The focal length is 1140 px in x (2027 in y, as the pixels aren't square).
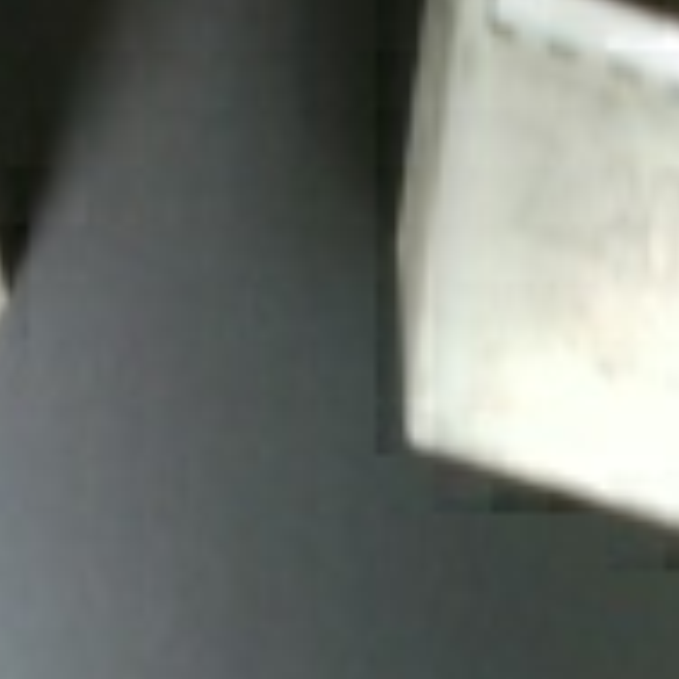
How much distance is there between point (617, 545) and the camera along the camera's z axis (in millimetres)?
118

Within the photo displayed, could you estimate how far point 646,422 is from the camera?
8.1cm

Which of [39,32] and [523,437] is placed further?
[39,32]

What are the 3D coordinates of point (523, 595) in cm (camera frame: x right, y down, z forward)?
(1.9, 1.5, 11.9)

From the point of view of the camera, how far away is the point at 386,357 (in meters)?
0.11

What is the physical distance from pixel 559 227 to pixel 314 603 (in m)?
0.05

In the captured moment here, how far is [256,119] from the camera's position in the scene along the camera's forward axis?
110 mm

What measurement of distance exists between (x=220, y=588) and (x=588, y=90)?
0.184 feet

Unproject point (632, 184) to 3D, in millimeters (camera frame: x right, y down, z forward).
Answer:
(21, -6, 79)

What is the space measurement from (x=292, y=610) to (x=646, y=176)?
0.176 feet

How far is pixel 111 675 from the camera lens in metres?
0.12

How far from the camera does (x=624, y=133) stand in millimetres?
78

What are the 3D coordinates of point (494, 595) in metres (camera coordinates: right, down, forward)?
(0.016, 0.015, 0.119)

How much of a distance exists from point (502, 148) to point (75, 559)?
0.190ft

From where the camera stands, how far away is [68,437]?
0.382 feet

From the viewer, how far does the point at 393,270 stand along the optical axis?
11.3 centimetres

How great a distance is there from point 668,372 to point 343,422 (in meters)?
0.04

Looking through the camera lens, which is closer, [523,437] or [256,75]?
[523,437]

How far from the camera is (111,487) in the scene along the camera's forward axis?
0.12 m
